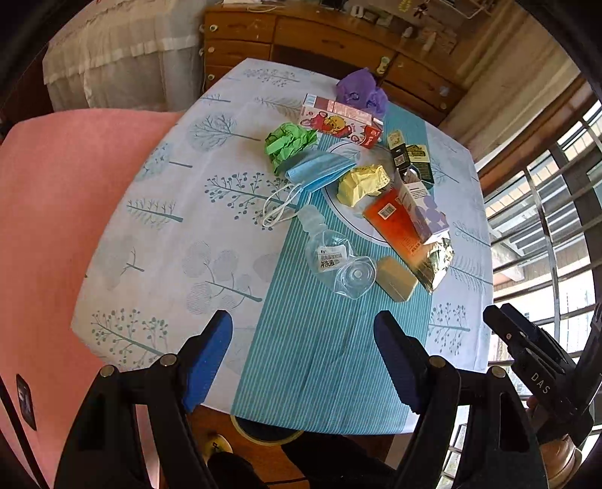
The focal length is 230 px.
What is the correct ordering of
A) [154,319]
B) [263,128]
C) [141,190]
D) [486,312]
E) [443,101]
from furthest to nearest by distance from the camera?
[443,101]
[263,128]
[141,190]
[154,319]
[486,312]

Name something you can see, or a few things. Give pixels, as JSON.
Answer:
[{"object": "clear plastic bottle", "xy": [331, 260]}]

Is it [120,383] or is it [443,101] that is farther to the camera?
[443,101]

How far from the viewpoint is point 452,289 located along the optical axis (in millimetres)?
314

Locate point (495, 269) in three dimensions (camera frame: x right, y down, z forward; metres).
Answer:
(0.744, 0.057, 0.650)

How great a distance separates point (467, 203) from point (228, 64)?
3.666ft

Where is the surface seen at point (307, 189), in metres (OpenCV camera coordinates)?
(0.009, -0.080, 0.277)

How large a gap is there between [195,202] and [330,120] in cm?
23.9

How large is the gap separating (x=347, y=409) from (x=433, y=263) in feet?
0.77

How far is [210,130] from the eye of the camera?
0.32 metres

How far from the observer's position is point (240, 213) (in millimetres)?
281

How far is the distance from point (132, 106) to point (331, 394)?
5.125 ft

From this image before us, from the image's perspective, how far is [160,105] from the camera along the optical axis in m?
0.90

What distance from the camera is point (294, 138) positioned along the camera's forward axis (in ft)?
0.95

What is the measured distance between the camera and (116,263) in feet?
0.74

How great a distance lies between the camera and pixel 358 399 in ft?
0.78

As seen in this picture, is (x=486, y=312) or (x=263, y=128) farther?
(x=263, y=128)

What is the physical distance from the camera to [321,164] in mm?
291
